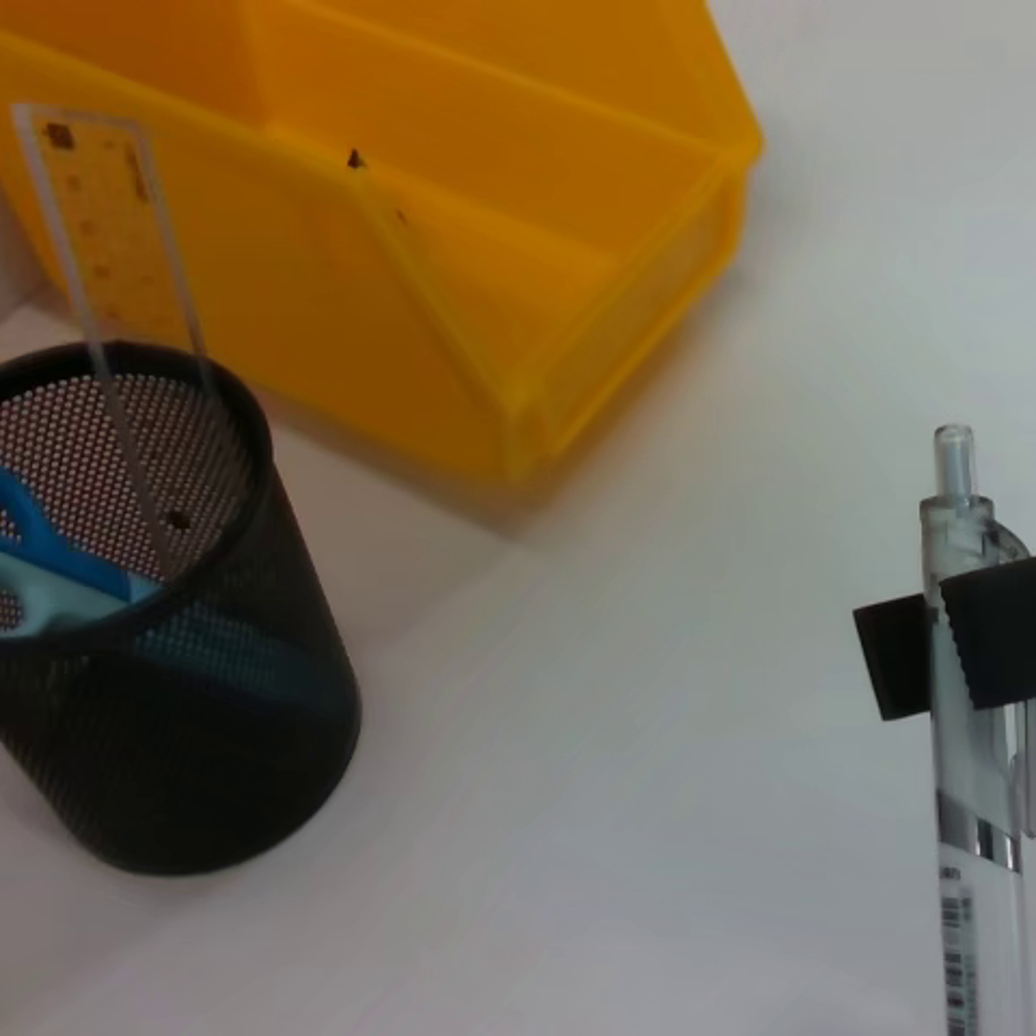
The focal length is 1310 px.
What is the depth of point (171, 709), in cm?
27.2
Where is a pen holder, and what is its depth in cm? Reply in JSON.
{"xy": [182, 724], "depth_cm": 27.8}
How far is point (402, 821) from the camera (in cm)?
32.8
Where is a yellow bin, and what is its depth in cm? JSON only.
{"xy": [495, 247], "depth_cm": 46.4}
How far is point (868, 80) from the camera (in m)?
0.529
